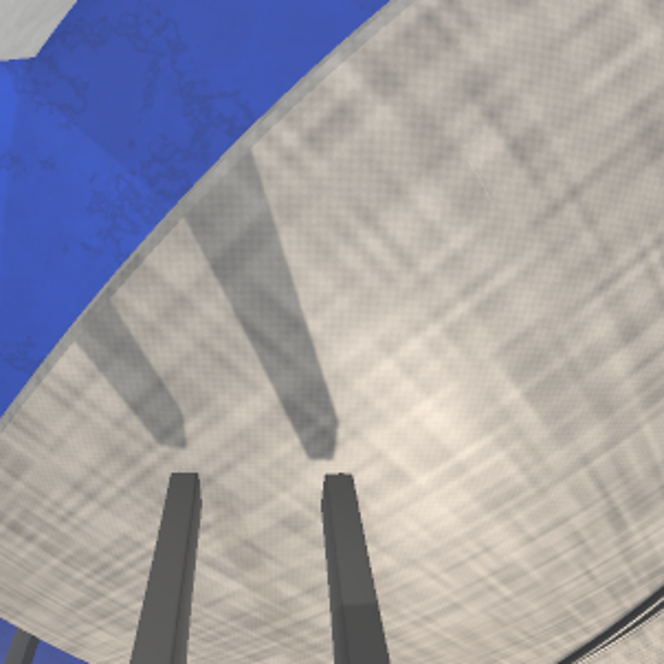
from the fingertips, is the surface at (614, 172) under 24 centimeters away

yes

How far left/right must the TCP travel to sit in line with the surface at (388, 40)?

right by 2.2 centimeters

how much further does the gripper need to advance to be level with the surface at (388, 40)

approx. 0.9 centimeters

